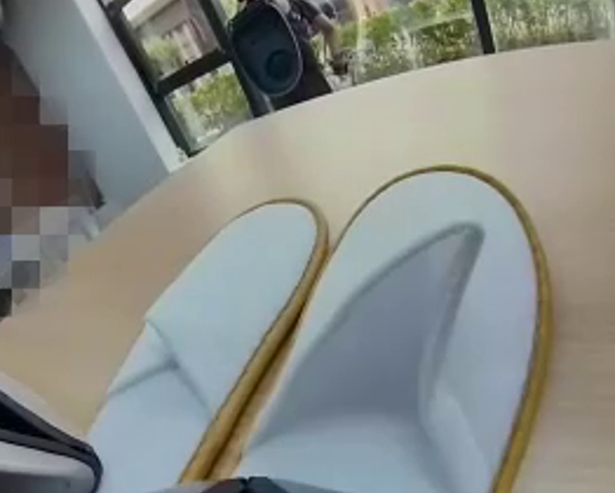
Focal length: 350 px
Please tell me the depth of pixel 130,210 as seen from the camera. (Unit: cm) Answer: 55.1 centimetres
Please tell me the depth of pixel 163,104 as seen from the camera. (Unit: cm) Answer: 277.5 centimetres
Please tell me the depth of pixel 142,348 as seen from the camera. (Unit: cm) Answer: 19.3 centimetres
Please tell me the depth of pixel 99,83 as seen from the camera. (Unit: cm) Answer: 251.9 centimetres
